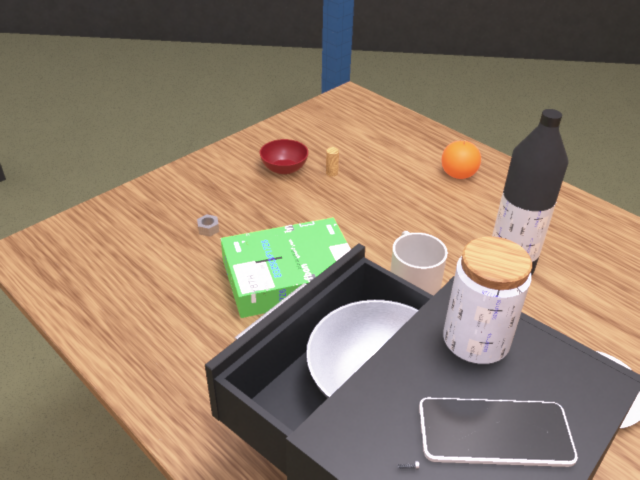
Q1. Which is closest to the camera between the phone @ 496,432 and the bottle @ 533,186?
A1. The phone

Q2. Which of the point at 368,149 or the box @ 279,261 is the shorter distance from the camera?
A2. The box @ 279,261

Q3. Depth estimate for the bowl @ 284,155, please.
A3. 1.460 m

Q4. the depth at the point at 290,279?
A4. 1.096 m

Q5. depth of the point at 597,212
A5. 1.339 m

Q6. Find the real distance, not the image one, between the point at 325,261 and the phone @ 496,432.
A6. 0.527 m

